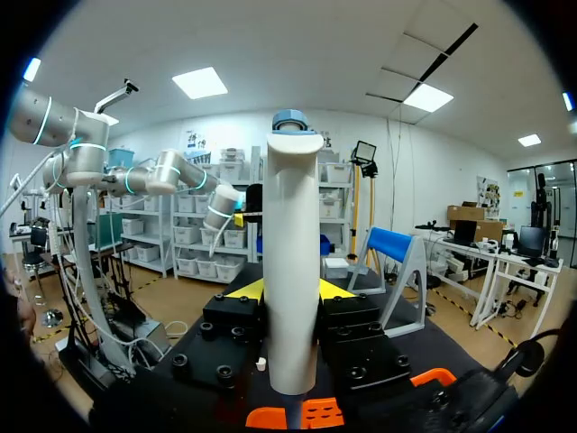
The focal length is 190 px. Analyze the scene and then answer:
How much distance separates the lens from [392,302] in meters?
0.363

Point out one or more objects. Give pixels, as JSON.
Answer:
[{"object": "pipette", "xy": [293, 271]}, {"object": "orange bin", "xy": [311, 416]}]

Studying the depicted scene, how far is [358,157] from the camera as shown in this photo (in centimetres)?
195.3

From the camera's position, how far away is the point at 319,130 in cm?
268.8

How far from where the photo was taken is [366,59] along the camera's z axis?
1379 millimetres

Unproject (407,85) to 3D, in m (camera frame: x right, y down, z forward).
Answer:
(1.435, -1.570, 1.670)

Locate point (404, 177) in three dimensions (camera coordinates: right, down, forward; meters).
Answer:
(1.805, -0.541, 2.658)

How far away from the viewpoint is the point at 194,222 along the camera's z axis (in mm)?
2667

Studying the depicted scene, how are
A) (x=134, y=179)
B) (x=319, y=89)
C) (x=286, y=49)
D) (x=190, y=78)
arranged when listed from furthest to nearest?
(x=319, y=89) > (x=190, y=78) > (x=286, y=49) > (x=134, y=179)

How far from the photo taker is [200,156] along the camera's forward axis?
8.957 feet

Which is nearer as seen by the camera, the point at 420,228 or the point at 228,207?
the point at 228,207

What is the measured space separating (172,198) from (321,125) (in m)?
2.403

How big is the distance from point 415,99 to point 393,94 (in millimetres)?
341

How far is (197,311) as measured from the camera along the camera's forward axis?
5.166 feet

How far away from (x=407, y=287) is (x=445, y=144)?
2.742m

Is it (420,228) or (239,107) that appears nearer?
(420,228)

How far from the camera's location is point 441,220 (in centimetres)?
263.9

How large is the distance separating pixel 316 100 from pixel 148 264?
3.597m
